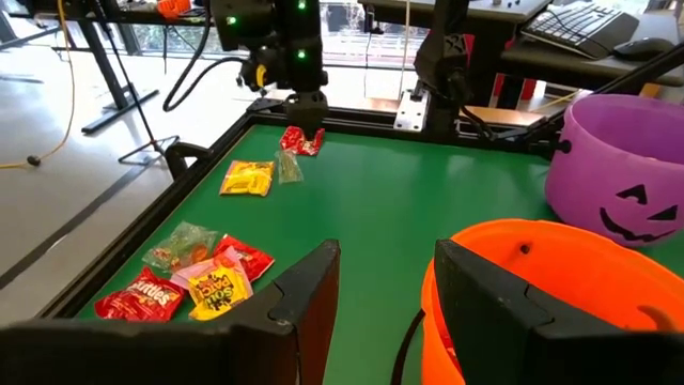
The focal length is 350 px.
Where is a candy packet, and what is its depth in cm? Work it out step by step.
Position in the image: (182, 250)
Endpoints: (161, 268), (207, 229)
Size in the image = √((207 - 161)² + (268 - 229)²) = 60 px
Actual size ≈ 6.8 cm
Depth = focal length × actual size / size in the image = 350 × 6.8 / 60 = 39.7 cm
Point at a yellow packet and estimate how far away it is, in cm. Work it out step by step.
Position in the image: (248, 180)
Endpoints: (226, 177), (272, 178)
Size in the image = √((272 - 226)² + (178 - 177)²) = 46 px
Actual size ≈ 7.2 cm
Depth = focal length × actual size / size in the image = 350 × 7.2 / 46 = 54.8 cm
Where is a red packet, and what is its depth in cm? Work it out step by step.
Position in the image: (293, 142)
Endpoints: (281, 139), (321, 142)
Size in the image = √((321 - 281)² + (142 - 139)²) = 40 px
Actual size ≈ 7.1 cm
Depth = focal length × actual size / size in the image = 350 × 7.1 / 40 = 62.1 cm
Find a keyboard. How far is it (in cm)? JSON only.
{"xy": [588, 28], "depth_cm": 84.4}
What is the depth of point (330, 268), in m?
0.084
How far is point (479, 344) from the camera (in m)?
0.076
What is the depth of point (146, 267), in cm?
39.5
